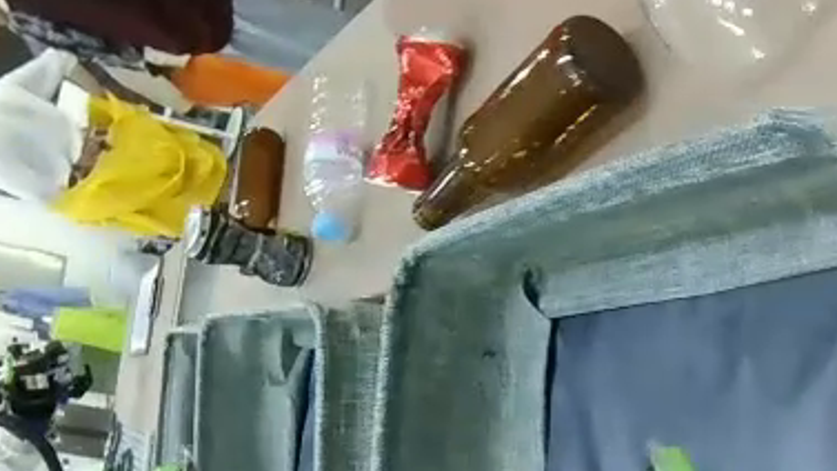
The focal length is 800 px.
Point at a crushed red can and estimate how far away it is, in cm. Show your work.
Pixel: (429, 61)
Endpoints: (399, 186), (436, 35)
Apparent span = sqrt((436 - 399)^2 + (186 - 35)^2) = 155 px
Actual span: about 11.6 cm
Distance = focal length * actual span / apparent span = 800 * 11.6 / 155 = 59.9 cm
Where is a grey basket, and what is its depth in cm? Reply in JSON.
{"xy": [789, 194], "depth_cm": 27.3}
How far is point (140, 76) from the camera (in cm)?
268.6
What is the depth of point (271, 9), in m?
2.17
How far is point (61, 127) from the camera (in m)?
2.42
